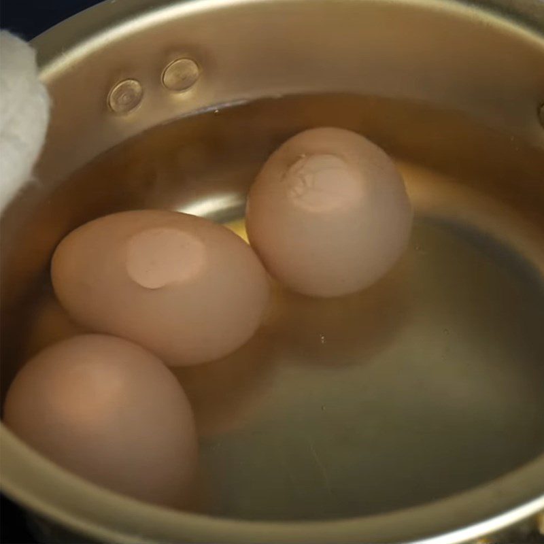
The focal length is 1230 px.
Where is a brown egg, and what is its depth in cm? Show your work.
Position in the image: (163, 283)
Opposite edges: (53, 259), (265, 306)
Apparent size = √((265 - 53)² + (306 - 259)²) = 217 px
True size ≈ 5.7 cm
Distance from the camera = focal length × true size / apparent size = 1230 × 5.7 / 217 = 32.3 cm
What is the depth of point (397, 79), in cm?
35.5
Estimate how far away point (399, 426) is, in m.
0.342
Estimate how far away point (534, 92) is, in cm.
33.7
